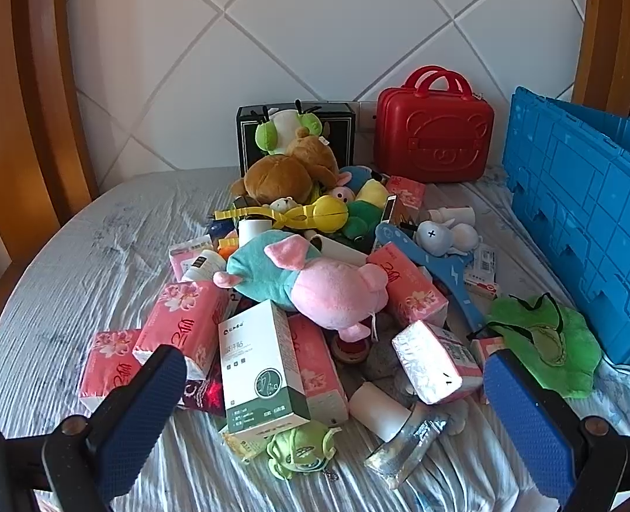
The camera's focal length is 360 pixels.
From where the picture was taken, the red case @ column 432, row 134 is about 76.6 cm away.
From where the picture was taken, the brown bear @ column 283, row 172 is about 59.2 cm away.
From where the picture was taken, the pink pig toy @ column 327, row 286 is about 34.2 cm away.
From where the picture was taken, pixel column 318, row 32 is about 75.6 cm away.
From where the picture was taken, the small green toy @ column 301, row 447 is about 31.3 cm away.
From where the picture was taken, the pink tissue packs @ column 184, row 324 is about 37.5 cm away.
